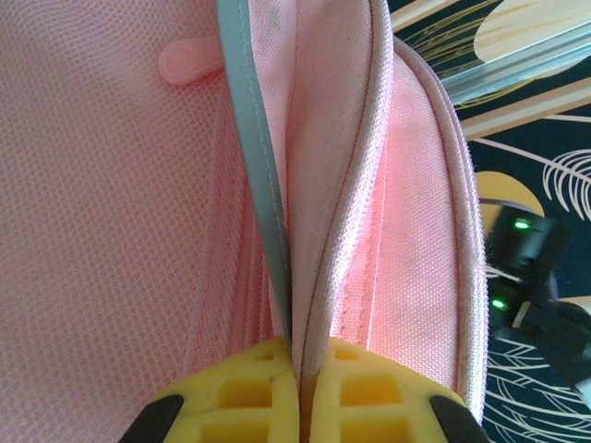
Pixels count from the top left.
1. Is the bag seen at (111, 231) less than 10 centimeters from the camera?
no
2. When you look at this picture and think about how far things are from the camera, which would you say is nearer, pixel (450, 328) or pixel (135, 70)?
Pixel (450, 328) is nearer the lens.
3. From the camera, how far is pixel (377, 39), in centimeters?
Close to 10 centimeters.
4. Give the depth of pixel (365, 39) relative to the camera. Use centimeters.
10 centimeters from the camera.
